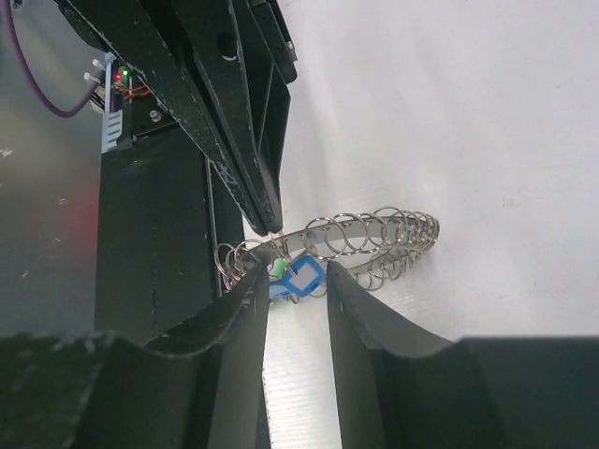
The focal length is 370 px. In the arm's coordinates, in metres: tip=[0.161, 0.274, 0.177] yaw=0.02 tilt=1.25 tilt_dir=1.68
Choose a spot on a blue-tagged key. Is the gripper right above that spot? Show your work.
Blue-tagged key: pixel (298, 285)
Going straight down, the gripper lands at: (349, 319)
Offset right in the picture ≈ -0.012 m
Offset up in the picture ≈ 0.004 m
Picture right, in the arm's axes = (cos(yaw), sin(yaw)) = (cos(0.02), sin(0.02)) = (1.000, 0.020)
Picture up, in the arm's axes = (-sin(yaw), cos(yaw)) = (-0.020, 1.000)
Move = offset right × picture right + offset up × picture up = -0.012 × (1.000, 0.020) + 0.004 × (-0.020, 1.000) = (-0.012, 0.004) m
Target = tip + move = (0.161, 0.274) + (-0.012, 0.004) = (0.149, 0.278) m
Length of the move = √((-0.012)² + 0.004²) = 0.013 m
Lined up (within 0.02 m)? 0.013 < 0.02, so yes
